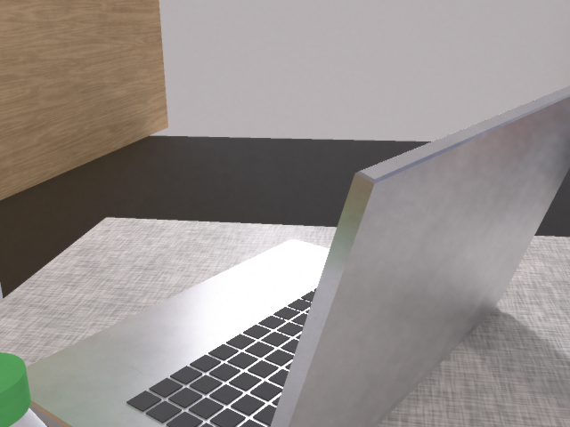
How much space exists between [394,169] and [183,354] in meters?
0.30

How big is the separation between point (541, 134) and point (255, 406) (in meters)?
0.24

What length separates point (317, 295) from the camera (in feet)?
0.80

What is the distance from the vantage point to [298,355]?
260 mm

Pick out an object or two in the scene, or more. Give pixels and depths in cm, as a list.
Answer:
- laptop (367, 309): 27.9 cm

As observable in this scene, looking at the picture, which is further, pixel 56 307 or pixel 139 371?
pixel 56 307

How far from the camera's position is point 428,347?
42.6 cm

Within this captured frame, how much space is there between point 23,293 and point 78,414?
23.4cm

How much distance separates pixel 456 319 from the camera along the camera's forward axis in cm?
45.4

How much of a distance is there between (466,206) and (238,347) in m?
0.23

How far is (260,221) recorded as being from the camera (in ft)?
10.14

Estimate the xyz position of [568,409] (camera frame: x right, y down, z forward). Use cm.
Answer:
(18.8, 13.0, 43.2)

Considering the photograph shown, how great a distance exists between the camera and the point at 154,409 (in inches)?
16.43

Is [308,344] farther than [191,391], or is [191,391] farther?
[191,391]

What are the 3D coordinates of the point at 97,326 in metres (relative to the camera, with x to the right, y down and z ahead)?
(-0.158, 0.095, 0.550)

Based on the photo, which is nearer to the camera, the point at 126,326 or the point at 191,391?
the point at 191,391

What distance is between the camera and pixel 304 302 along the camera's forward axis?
0.56 metres

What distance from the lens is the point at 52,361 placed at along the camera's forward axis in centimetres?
47.5
